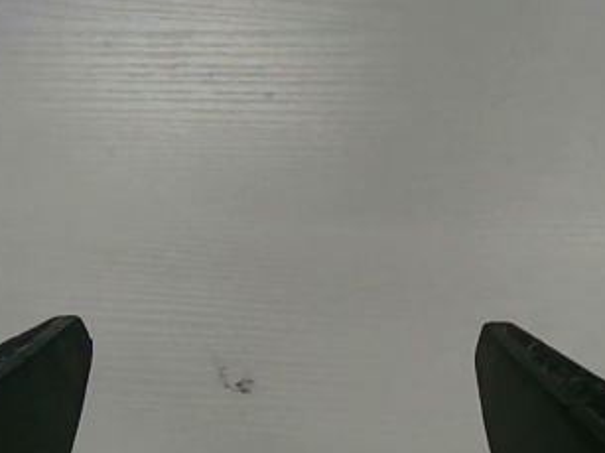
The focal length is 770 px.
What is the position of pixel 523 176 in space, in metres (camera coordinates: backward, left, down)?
(-0.348, -0.100, -0.023)

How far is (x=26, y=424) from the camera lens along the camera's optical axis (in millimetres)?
119

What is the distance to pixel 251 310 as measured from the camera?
1.116 ft

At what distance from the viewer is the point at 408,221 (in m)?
0.34

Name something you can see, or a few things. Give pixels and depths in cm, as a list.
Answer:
- table (318,20): 35.1 cm

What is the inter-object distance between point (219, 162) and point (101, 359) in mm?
101

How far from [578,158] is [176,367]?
0.667 feet

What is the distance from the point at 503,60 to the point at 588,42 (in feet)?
0.13

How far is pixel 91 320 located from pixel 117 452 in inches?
2.31

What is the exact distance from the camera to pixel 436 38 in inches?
13.84

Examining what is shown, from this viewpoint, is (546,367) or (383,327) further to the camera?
(383,327)

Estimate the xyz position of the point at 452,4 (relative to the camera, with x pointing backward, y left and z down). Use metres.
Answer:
(-0.353, -0.068, -0.101)

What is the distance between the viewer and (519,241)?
0.34 meters

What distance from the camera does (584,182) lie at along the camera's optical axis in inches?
13.69

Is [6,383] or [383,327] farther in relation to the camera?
[383,327]

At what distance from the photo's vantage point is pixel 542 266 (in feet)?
1.13

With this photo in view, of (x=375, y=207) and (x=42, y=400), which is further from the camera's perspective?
(x=375, y=207)

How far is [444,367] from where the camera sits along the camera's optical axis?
0.34 m
